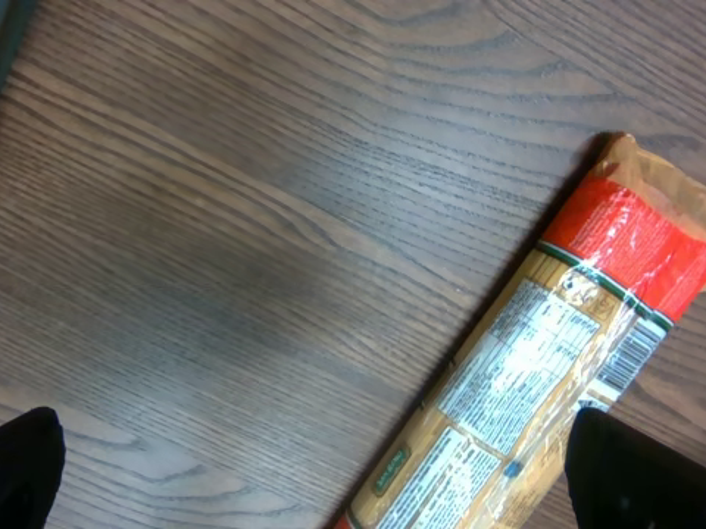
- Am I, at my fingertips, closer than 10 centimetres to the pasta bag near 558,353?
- no
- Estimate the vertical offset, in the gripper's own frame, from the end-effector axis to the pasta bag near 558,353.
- down: 6.9 centimetres
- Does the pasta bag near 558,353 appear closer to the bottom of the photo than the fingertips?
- no
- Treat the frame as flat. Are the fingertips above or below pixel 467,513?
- above
